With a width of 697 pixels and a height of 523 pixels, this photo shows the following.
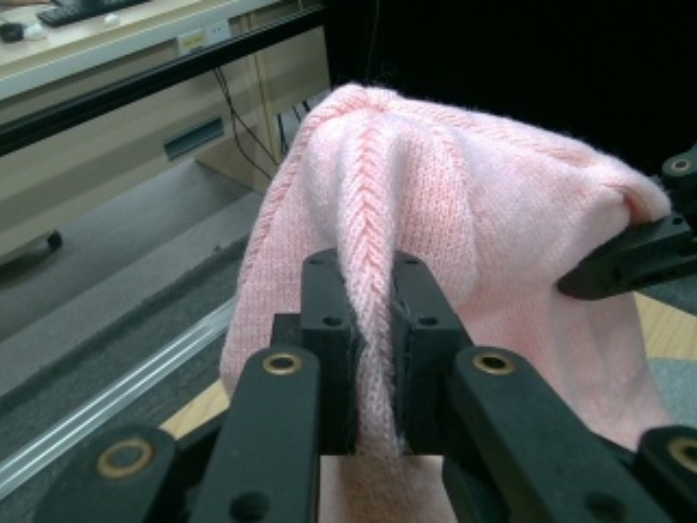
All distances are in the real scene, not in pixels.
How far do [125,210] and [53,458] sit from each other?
39.30 inches

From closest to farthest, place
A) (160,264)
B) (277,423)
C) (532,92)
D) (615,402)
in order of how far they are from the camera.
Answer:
(277,423) → (615,402) → (532,92) → (160,264)

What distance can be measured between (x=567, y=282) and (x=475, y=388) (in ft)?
0.400

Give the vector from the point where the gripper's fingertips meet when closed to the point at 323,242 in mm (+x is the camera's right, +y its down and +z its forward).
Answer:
(-9, -12, 26)

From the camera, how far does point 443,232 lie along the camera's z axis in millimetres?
123

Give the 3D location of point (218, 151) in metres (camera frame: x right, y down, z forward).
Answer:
(-0.518, -0.439, 1.842)

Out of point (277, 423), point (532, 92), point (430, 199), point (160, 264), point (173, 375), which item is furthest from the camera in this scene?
point (160, 264)

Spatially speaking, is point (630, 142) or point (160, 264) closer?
point (630, 142)

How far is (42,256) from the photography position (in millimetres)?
1594

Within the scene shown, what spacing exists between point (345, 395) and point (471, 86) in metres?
1.240

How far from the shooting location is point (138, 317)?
135.9 cm

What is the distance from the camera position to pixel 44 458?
1055mm

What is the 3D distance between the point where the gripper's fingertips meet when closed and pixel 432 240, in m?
0.025

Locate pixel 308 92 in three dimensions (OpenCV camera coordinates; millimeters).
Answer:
(-145, -601, 1669)

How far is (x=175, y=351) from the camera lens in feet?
4.124

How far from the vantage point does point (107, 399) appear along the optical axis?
3.774ft

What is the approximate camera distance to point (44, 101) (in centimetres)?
103.3

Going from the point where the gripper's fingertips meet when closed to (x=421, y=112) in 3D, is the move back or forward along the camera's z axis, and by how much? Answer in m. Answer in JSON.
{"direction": "forward", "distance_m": 0.034}

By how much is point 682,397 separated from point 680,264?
14.78 inches

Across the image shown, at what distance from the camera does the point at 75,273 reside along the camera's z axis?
59.85 inches

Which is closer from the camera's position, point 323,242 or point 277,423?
point 277,423

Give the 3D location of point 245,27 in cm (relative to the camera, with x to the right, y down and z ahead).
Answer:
(-30.2, -68.2, 134.5)

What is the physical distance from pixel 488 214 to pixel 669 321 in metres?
0.499

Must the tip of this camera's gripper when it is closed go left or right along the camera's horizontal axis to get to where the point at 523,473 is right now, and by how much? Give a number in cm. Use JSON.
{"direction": "right", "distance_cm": 1.8}

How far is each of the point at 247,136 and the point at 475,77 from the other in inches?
32.07

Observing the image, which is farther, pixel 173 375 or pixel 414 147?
pixel 173 375

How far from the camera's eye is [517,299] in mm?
172
